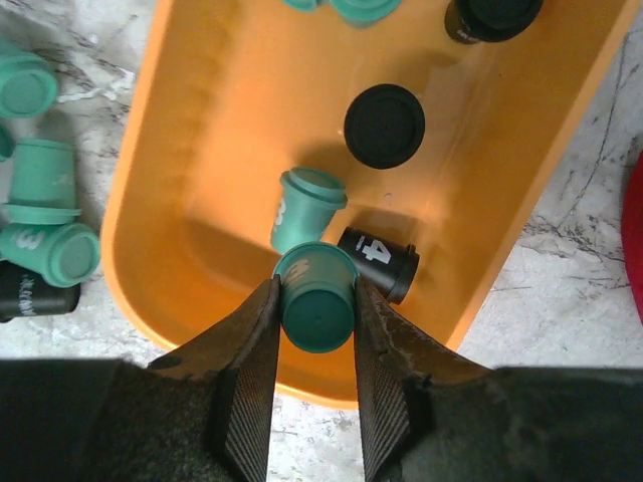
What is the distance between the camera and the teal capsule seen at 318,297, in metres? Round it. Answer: The camera is 0.12 m from the teal capsule seen at 318,297.
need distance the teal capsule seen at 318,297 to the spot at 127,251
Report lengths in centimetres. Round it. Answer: Close to 10 cm.
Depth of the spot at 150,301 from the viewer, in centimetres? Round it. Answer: It's roughly 19 cm from the lens.
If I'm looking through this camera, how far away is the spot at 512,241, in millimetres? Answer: 162 mm or so.
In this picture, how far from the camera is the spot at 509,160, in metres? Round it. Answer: Depth: 0.18 m.
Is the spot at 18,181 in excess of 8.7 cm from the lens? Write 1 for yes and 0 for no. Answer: 1
